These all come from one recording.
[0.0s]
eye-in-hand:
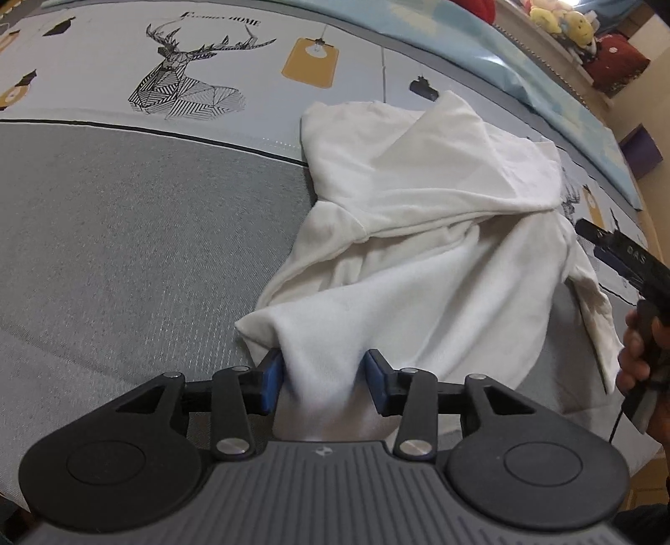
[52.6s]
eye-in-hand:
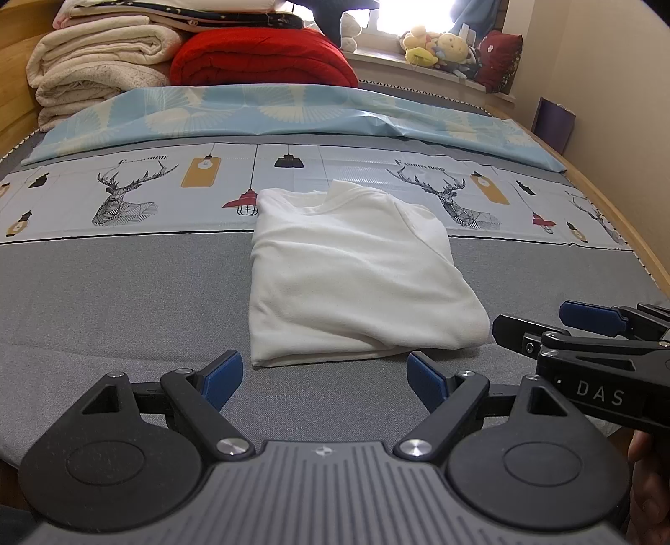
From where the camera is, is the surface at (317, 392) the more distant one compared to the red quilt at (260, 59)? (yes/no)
no
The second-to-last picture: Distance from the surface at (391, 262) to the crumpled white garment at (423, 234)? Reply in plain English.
approx 3 cm
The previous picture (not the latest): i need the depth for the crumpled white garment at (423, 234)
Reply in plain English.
I'd say 20 cm.
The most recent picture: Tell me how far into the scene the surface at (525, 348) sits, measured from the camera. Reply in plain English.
That's 13 cm.
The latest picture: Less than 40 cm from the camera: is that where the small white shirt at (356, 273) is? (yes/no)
yes
